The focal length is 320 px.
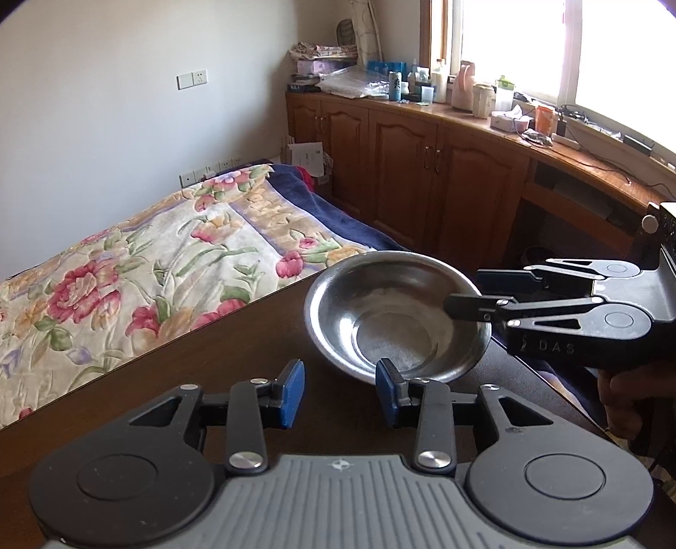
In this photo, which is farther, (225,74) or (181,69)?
(225,74)

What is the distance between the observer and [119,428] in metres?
0.061

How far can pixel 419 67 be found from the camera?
1.337 metres

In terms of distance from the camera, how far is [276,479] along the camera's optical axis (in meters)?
0.053

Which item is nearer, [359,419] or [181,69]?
[359,419]

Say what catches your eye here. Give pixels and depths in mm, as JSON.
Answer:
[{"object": "steel bowl", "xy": [397, 313], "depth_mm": 237}, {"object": "dark wooden table", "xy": [202, 373], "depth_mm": 216}, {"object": "floral quilt", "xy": [138, 270], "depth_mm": 754}]

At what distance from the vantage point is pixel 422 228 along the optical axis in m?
1.378

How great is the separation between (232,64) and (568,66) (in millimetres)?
1727

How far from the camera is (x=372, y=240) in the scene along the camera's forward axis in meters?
0.851

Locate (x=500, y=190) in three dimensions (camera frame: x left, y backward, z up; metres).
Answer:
(-0.565, -0.990, 0.302)

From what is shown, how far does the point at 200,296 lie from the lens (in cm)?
67.3

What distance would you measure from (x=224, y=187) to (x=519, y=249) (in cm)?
116.5

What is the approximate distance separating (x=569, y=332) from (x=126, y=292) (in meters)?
0.863

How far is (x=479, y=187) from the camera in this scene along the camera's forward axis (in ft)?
3.454

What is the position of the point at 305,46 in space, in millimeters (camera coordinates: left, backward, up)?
(199, -1538, 1365)

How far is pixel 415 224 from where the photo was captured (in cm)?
140.5

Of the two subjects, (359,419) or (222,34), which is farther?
(222,34)

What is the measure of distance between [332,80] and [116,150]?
4.038 feet
